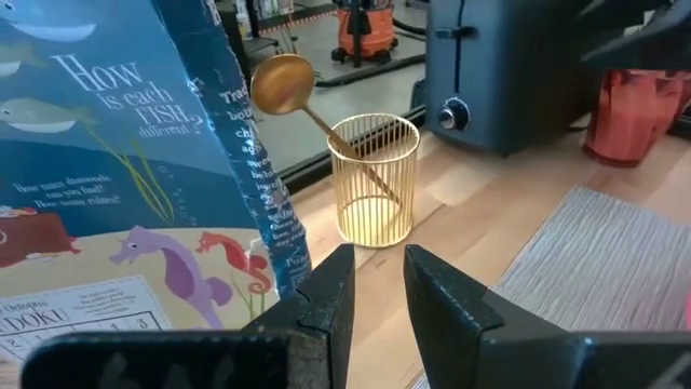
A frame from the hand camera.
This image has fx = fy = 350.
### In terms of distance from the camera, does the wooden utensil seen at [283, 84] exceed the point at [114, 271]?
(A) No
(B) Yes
B

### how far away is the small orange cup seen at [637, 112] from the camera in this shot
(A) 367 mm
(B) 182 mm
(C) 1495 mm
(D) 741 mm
A

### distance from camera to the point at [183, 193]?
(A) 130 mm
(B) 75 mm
A

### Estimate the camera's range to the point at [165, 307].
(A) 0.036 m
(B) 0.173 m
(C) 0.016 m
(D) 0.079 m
B

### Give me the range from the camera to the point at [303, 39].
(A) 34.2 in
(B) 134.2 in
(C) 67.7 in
B

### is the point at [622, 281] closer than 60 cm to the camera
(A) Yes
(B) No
A

